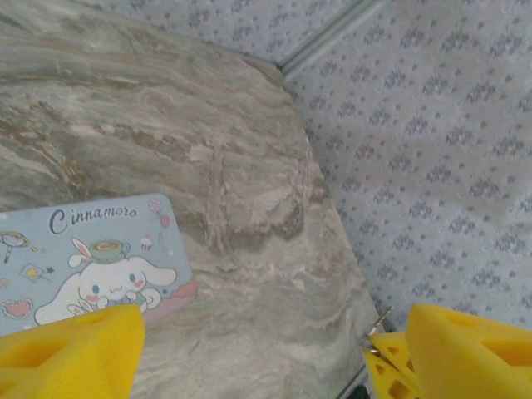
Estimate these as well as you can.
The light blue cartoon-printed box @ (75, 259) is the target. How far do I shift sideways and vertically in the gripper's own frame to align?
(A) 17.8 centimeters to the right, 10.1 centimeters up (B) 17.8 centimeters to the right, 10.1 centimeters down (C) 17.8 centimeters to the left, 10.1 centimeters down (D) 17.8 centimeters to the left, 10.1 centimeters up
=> C
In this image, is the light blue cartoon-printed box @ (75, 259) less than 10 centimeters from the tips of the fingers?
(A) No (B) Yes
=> A
